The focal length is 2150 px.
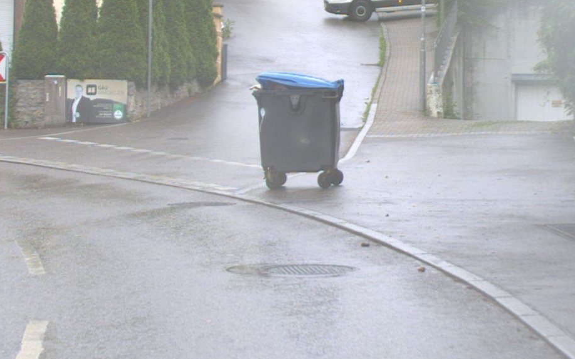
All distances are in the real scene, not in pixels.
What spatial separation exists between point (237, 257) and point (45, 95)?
24754 millimetres

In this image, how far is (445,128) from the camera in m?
39.5

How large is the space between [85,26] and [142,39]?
1.14m

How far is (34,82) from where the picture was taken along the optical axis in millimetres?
42300

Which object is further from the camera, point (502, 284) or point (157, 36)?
point (157, 36)

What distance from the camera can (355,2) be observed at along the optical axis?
6655 centimetres

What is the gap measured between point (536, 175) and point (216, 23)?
63.5 feet

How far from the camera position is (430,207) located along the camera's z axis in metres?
22.6

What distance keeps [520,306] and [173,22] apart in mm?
29549

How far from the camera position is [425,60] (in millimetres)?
54157

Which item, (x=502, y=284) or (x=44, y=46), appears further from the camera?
(x=44, y=46)

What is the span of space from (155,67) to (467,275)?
86.6ft

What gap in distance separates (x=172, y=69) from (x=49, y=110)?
8.42 ft

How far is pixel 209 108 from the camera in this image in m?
43.5

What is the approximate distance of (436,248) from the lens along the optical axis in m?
18.1

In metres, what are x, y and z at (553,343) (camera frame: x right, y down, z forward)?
(1.55, 0.95, 12.53)

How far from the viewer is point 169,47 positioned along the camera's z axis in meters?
42.6

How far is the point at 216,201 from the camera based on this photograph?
24485mm

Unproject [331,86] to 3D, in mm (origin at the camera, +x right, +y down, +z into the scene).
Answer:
(524, -1104, 25700)

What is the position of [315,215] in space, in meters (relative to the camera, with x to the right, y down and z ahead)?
(0.30, 0.37, 22.43)
